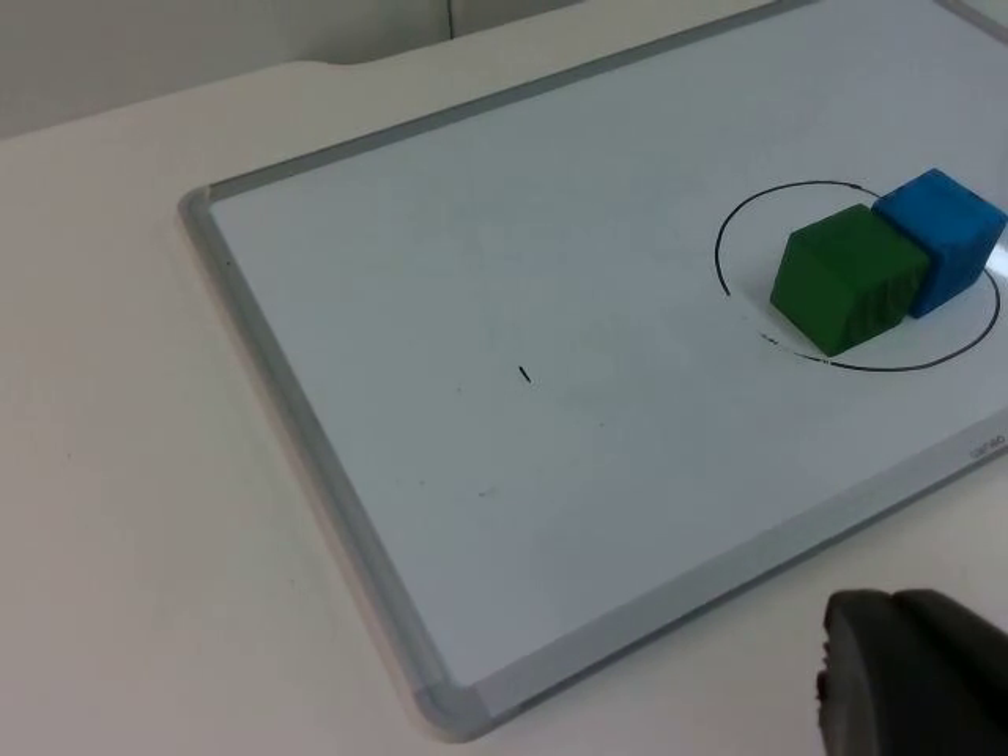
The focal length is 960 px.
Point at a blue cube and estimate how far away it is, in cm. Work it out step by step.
Location: (956, 227)
Opposite edges: (911, 181), (969, 283)
Size in pixels = sqrt((969 - 911)^2 + (283 - 181)^2) = 117 px
Physical size: about 6.4 cm
Depth = focal length * physical size / size in pixels = 960 * 6.4 / 117 = 52.5 cm
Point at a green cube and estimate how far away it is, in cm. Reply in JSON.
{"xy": [848, 282], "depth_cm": 47.5}
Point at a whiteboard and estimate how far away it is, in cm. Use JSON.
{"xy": [569, 432], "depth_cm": 48.2}
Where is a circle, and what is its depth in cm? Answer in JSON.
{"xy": [753, 232], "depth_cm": 57.5}
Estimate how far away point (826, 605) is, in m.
0.419
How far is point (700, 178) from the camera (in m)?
0.609
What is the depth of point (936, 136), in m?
0.630
